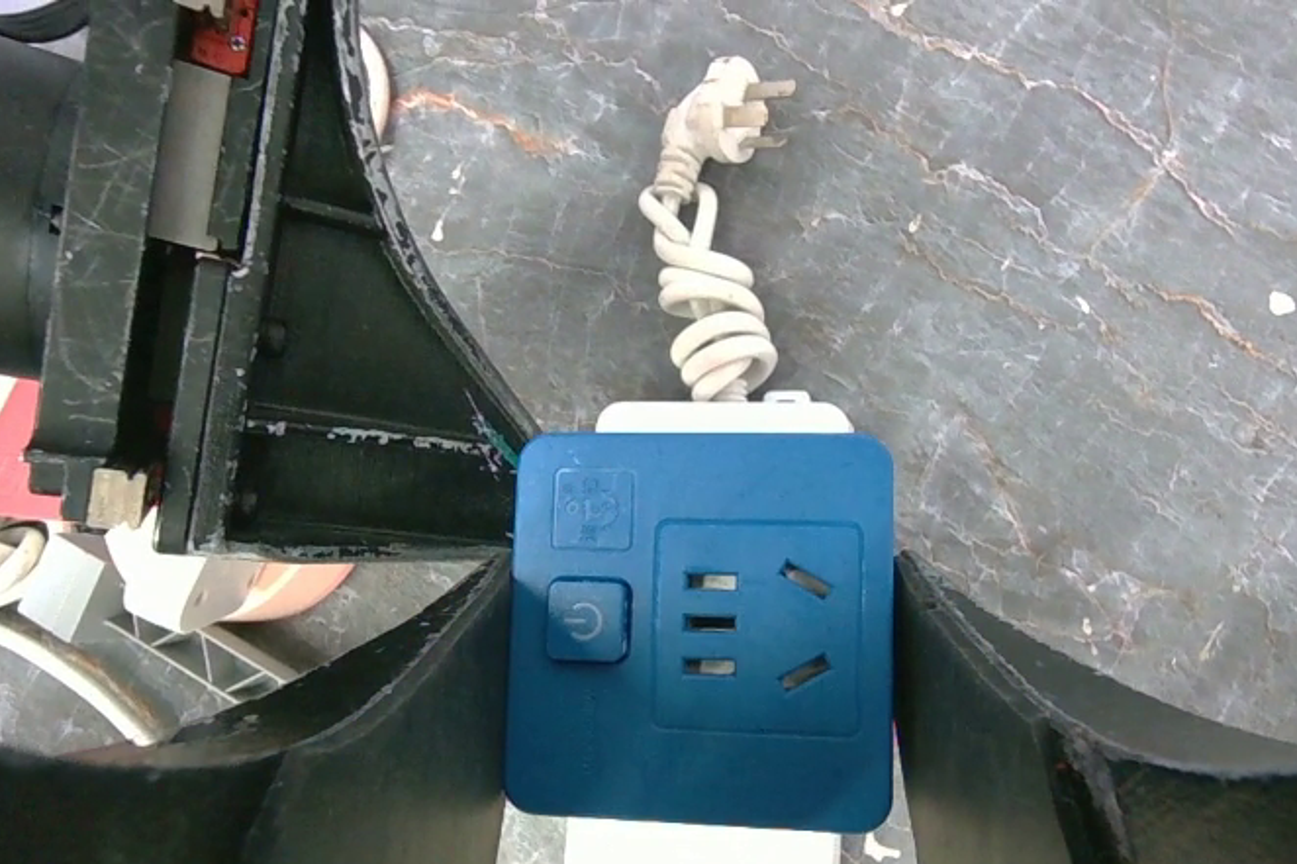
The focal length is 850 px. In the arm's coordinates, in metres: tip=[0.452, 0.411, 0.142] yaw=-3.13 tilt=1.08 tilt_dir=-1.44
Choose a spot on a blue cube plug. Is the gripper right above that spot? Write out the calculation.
Blue cube plug: at (702, 624)
Going straight down, the gripper lands at: (707, 568)
Gap right in the image ≈ 0.004 m
Gap up in the image ≈ -0.010 m
Image right, in the arm's axes = (cos(yaw), sin(yaw)) = (cos(-3.13), sin(-3.13)) = (-1.000, -0.012)
Image up, in the arm's axes = (-sin(yaw), cos(yaw)) = (0.012, -1.000)
Move = gap right × image right + gap up × image up = 0.004 × (-1.000, -0.012) + (-0.010) × (0.012, -1.000) = (-0.004, 0.010) m
New position = tip + move = (0.452, 0.411) + (-0.004, 0.010) = (0.448, 0.421) m
Distance to move = √((-0.004)² + 0.010²) = 0.011 m
Lined up (within 0.02 m)? 0.011 < 0.02, so yes
